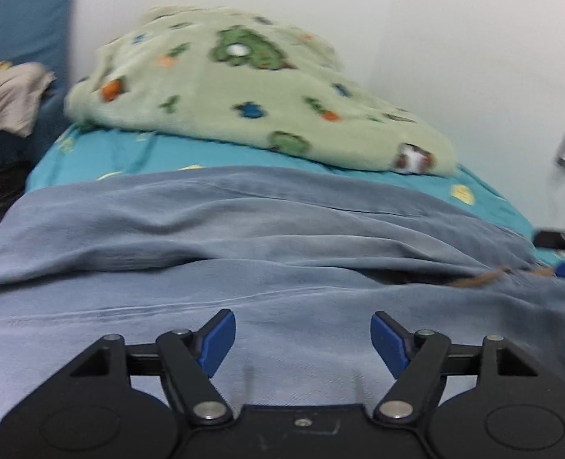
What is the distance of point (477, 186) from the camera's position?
58.6 cm

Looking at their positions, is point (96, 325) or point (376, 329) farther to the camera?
point (96, 325)

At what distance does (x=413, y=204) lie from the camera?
0.46m

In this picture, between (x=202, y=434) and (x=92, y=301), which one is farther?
(x=92, y=301)

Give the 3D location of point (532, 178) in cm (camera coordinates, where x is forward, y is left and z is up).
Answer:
(58.5, -60.6, 13.5)

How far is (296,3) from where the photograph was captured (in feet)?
3.17

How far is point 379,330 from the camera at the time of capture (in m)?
0.12

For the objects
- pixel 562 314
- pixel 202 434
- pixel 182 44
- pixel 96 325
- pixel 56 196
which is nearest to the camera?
pixel 202 434

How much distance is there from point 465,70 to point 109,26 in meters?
1.19

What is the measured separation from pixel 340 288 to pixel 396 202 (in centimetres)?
25.3

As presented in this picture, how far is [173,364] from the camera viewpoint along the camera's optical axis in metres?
0.08

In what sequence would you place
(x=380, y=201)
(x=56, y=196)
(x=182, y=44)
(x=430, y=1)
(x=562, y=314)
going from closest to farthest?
1. (x=562, y=314)
2. (x=56, y=196)
3. (x=380, y=201)
4. (x=182, y=44)
5. (x=430, y=1)

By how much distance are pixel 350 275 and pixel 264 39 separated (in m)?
0.62

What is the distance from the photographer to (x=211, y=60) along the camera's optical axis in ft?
1.89

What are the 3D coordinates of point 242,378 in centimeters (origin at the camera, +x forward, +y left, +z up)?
(19.5, 2.8, -10.0)

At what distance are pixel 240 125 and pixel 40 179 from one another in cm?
35.9

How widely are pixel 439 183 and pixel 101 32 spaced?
1.17 m

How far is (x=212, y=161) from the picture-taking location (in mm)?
494

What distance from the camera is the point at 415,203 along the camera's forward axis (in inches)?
18.21

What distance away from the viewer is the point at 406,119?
0.73 metres

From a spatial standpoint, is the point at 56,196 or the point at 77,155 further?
the point at 77,155

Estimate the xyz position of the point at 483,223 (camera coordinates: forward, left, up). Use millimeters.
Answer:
(404, -300, 12)

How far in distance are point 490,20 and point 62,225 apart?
106.7cm
